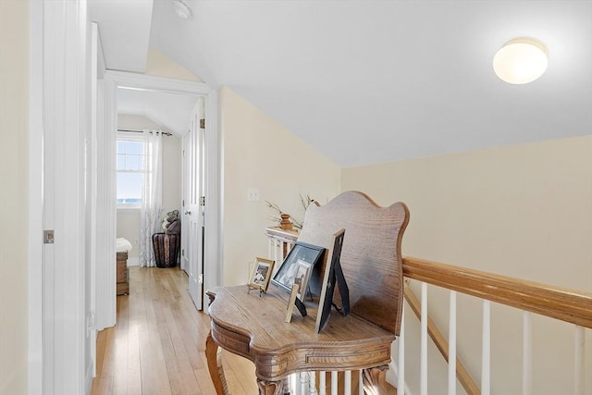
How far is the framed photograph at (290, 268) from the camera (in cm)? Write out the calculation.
Opposite edges: (302, 242), (289, 291)
Real span ~ 18.1 cm
Span in pixels = sqrt((302 - 289)**2 + (291 - 242)**2) = 51 px
Focal length ~ 370 px
Distance from the camera = focal length * real span / span in pixels = 370 * 18.1 / 51 = 131.3 cm
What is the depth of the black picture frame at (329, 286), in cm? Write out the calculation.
Opposite edges: (336, 231), (323, 329)
Real span ~ 28.9 cm
Span in pixels = sqrt((336 - 323)**2 + (329 - 231)**2) = 99 px
Distance from the camera = focal length * real span / span in pixels = 370 * 28.9 / 99 = 108.0 cm
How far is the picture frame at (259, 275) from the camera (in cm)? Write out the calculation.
Opposite edges: (270, 259), (260, 294)
Real span ~ 14.9 cm
Span in pixels = sqrt((270 - 260)**2 + (294 - 259)**2) = 36 px
Distance from the camera = focal length * real span / span in pixels = 370 * 14.9 / 36 = 153.1 cm
